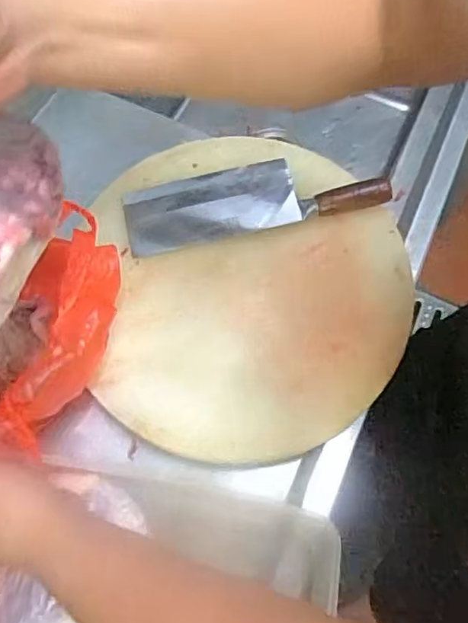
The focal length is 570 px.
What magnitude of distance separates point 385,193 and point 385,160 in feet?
1.48

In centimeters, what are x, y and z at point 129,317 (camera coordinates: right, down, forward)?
(-11.7, 0.2, 62.7)

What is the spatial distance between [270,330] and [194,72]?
1.067 ft

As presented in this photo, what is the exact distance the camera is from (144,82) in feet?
1.13

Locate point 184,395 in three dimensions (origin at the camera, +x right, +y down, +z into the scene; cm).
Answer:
(-5.3, 8.2, 59.8)

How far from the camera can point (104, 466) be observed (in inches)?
23.70

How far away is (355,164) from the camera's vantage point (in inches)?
41.25

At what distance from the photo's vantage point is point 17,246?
340 millimetres

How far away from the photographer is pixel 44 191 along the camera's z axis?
0.37 meters

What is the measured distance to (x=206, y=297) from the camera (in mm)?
634

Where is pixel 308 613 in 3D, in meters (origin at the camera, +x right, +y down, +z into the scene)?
(0.040, 0.160, 0.322)

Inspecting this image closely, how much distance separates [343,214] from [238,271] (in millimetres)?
139

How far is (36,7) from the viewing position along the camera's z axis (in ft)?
0.93

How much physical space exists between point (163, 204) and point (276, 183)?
138mm

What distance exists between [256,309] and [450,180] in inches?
11.87

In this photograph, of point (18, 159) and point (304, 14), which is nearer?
point (304, 14)

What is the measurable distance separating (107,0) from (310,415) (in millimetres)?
429

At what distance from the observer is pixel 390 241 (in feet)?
2.11

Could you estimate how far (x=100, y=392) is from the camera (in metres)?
0.59
